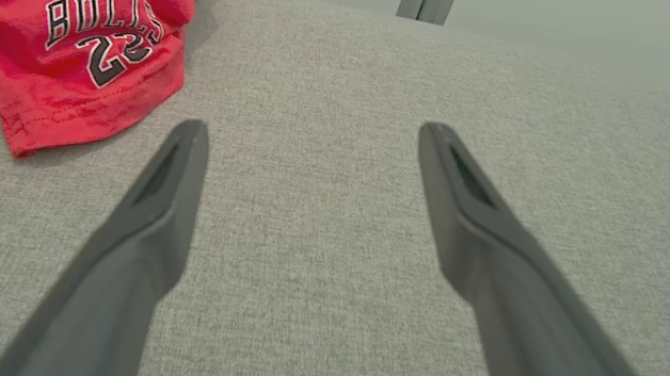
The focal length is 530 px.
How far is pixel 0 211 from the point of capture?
0.657 feet

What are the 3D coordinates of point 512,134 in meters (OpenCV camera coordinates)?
(0.109, -0.034, 0.326)

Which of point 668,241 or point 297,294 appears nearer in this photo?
point 297,294

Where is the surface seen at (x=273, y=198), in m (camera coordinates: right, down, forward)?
(-0.028, 0.004, 0.241)

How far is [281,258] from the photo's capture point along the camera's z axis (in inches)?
8.66

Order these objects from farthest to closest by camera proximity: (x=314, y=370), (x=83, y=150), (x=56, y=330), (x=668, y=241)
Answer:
(x=668, y=241), (x=83, y=150), (x=314, y=370), (x=56, y=330)

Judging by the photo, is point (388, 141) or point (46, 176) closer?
point (46, 176)

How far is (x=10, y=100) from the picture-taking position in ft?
0.71

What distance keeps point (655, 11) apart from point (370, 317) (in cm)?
78.4

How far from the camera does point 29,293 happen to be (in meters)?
0.18

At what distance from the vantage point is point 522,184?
0.29m

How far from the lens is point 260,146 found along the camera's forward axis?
0.857ft

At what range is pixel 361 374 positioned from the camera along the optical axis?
7.80 inches

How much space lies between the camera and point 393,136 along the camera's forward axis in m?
0.29

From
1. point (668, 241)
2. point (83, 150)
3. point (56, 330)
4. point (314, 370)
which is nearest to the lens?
point (56, 330)

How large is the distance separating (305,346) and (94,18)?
17.8 cm

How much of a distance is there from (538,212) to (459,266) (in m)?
0.21

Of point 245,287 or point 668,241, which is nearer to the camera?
point 245,287

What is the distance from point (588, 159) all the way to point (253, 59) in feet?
0.70

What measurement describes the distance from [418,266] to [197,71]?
165 millimetres

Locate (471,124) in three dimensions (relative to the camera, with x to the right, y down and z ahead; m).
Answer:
(0.083, -0.040, 0.322)

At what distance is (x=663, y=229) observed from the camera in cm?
29.4

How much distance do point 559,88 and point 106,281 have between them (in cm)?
39.0
